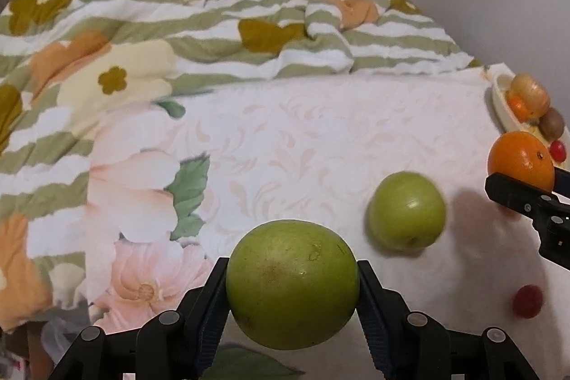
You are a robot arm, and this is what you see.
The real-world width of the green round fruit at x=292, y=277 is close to 0.046 meters.
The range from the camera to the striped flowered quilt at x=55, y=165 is 0.380 meters.
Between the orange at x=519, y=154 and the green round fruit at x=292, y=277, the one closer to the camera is the green round fruit.
